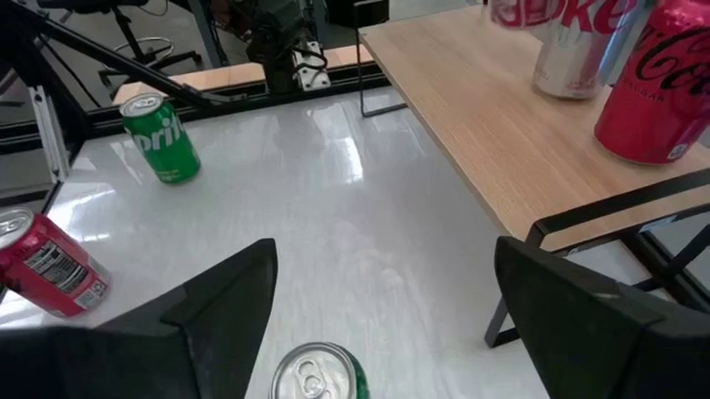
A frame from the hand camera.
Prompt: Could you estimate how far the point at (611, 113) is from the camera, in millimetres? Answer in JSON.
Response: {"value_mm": 282}

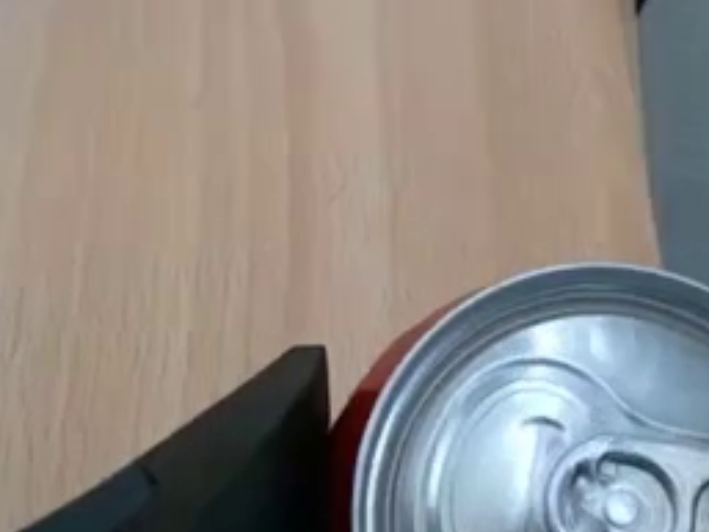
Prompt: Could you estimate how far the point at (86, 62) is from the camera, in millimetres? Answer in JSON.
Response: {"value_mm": 249}

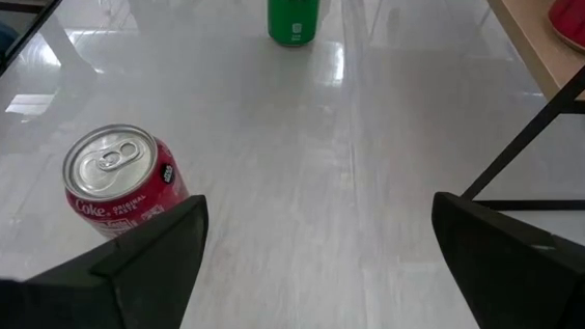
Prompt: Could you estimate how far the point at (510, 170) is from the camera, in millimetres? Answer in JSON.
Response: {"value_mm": 359}

